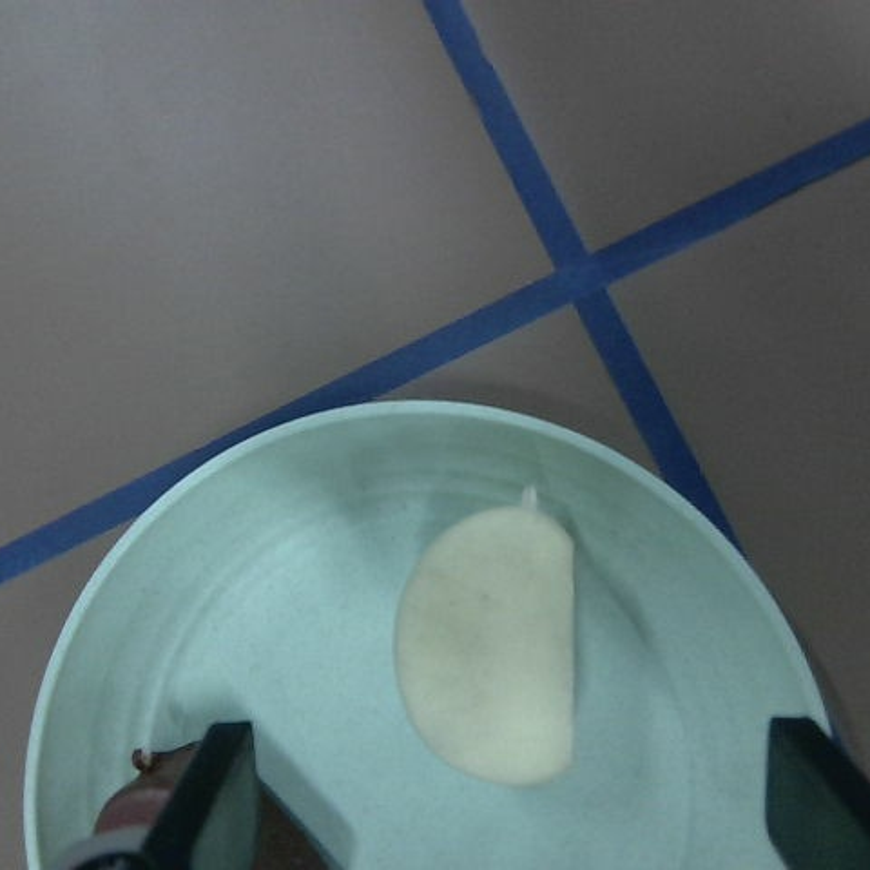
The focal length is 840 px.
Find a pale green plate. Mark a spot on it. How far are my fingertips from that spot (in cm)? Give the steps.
Where the fingertips would meet: pixel (504, 738), depth ≈ 16.0 cm
Pale green plate: pixel (243, 602), depth ≈ 23.2 cm
Forward = object depth − fingertip depth = 23.2 − 16.0 = 7.2 cm
Right of the fingertips ≈ -6.7 cm
Down from the fingertips ≈ -1.2 cm
Distance = √(forward² + right² + down²) = √(7.2² + (-6.7)² + (-1.2)²) = 9.9 cm
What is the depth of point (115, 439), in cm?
24.4
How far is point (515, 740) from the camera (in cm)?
18.7
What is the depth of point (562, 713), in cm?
18.9
